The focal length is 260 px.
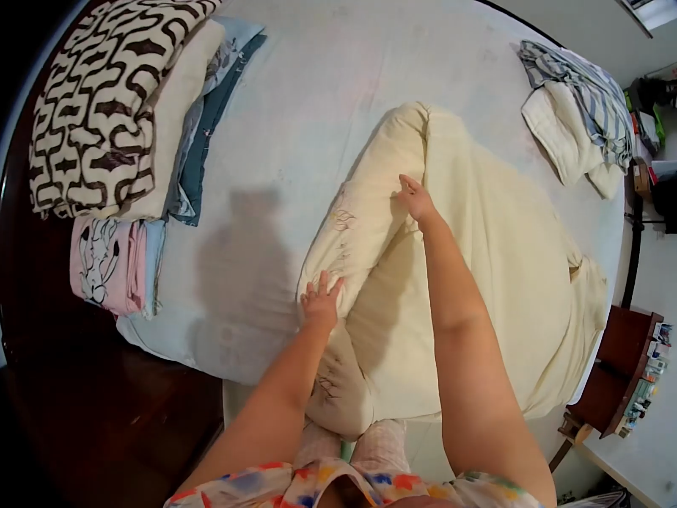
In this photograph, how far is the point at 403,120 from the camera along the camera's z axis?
1.862 feet

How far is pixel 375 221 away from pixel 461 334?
0.385 metres

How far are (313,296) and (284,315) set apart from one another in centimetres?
15.2

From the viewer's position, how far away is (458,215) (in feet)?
2.034

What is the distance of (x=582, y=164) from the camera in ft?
1.861

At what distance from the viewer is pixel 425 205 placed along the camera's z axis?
1.638 ft

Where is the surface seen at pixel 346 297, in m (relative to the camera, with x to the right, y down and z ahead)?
(0.019, 0.114, 0.678)

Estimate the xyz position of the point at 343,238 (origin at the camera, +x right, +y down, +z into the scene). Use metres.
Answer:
(0.012, -0.037, 0.650)

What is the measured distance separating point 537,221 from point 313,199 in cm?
70.4

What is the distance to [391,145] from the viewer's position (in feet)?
1.956

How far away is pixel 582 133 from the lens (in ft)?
1.698

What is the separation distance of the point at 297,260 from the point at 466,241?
462 mm

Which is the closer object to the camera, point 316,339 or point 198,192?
point 316,339

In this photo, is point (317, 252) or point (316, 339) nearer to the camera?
point (316, 339)

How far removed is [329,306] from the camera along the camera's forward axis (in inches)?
24.66

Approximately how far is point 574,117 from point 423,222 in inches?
29.81

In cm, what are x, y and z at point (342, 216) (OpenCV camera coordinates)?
(0.9, -9.2, 63.4)

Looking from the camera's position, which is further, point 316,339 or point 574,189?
point 574,189

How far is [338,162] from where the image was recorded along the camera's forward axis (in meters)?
0.719

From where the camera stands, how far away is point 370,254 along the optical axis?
661mm

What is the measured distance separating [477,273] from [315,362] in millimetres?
472
